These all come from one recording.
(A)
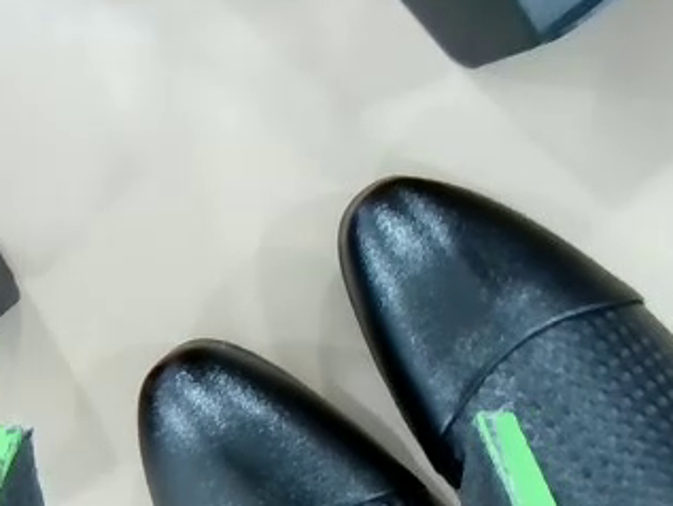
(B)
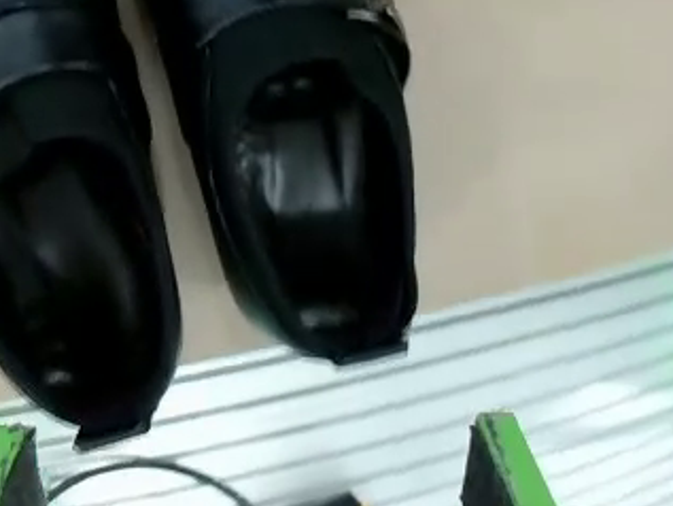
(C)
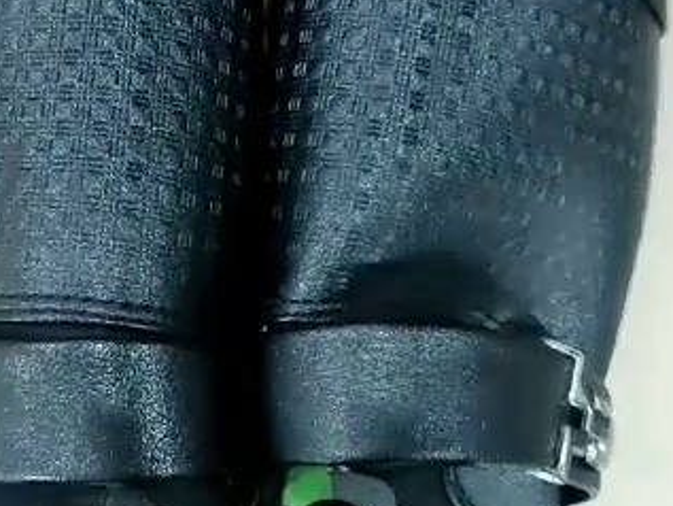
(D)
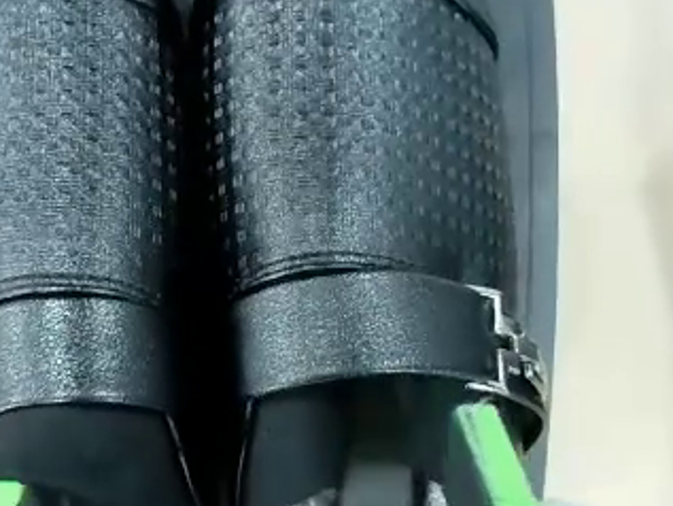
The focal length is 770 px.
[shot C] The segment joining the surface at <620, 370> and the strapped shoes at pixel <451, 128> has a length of 14 cm.
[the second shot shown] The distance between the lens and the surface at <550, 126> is 36 cm.
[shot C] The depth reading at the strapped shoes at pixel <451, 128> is 13 cm.
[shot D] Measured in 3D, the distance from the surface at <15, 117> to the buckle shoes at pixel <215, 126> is 4 cm.
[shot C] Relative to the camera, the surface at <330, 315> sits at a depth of 12 cm.
